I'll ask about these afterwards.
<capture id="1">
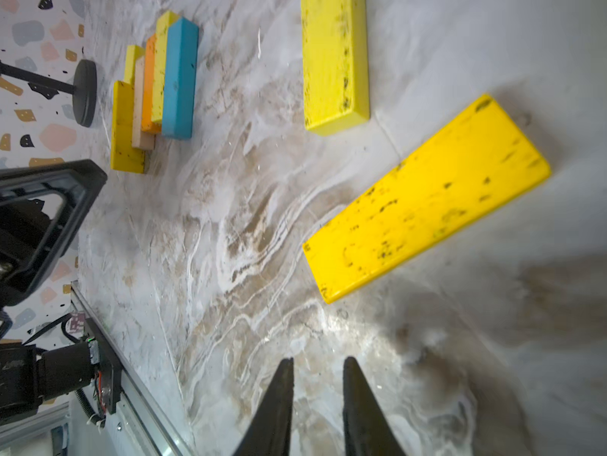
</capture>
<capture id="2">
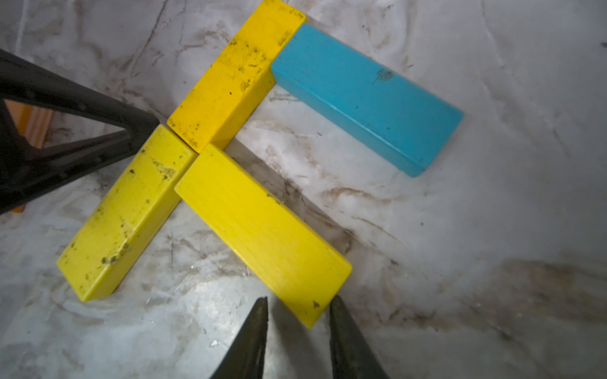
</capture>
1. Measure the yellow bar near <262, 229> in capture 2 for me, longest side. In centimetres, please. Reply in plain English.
Roughly 8.8 centimeters at its longest.
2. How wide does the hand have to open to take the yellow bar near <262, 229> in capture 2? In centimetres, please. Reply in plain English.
It measures about 3.0 centimeters.
